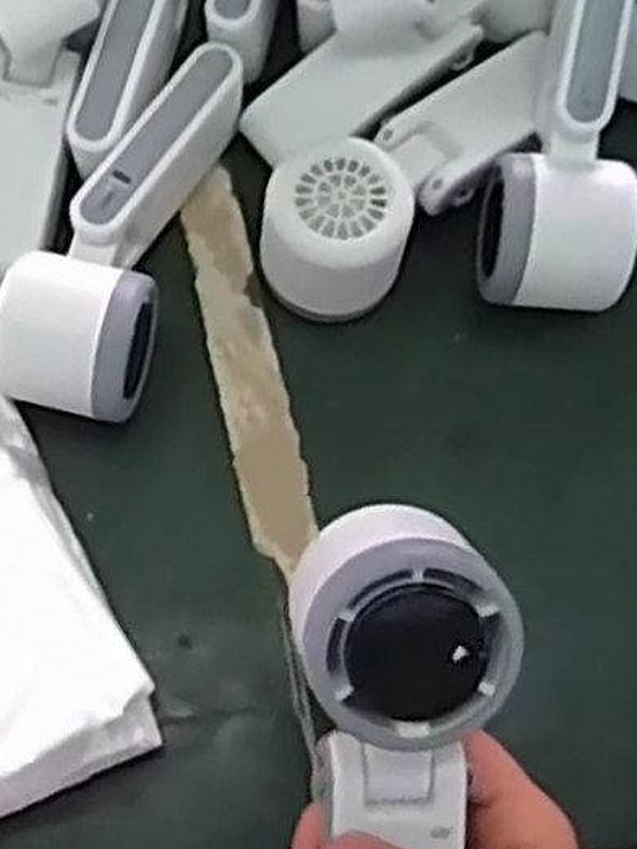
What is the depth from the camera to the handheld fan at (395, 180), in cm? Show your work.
Edge pixels: (540, 34), (283, 303)
Actual size across the line of sight ≈ 15.4 cm
Apparent size = √((540 − 283)² + (303 − 34)²) = 372 px
Focal length ≈ 1220 px
Distance from the camera = focal length × actual size ÷ apparent size = 1220 × 15.4 ÷ 372 = 50.5 cm
